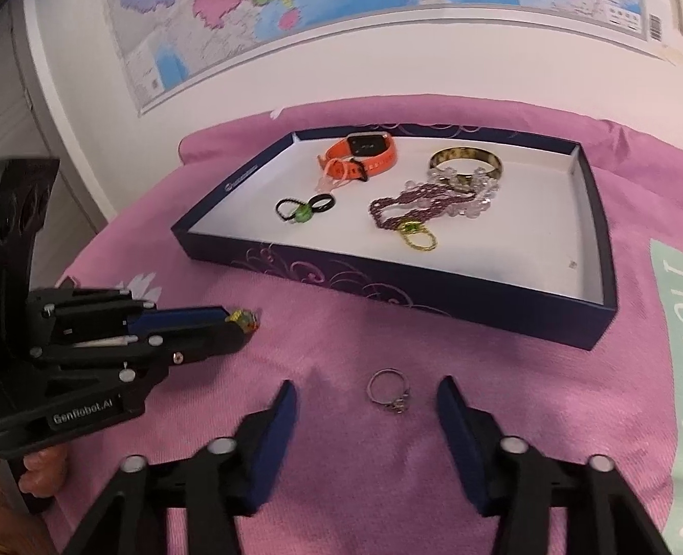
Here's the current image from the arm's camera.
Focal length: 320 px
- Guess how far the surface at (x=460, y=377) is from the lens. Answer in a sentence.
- The depth is 0.122 metres.
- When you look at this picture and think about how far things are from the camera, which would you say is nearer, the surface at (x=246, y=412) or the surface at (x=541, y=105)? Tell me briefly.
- Looks like the surface at (x=246, y=412).
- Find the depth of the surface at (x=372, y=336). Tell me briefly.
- Somewhere near 0.149 metres.
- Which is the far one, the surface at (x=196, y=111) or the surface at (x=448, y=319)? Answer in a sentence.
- The surface at (x=196, y=111) is deeper.
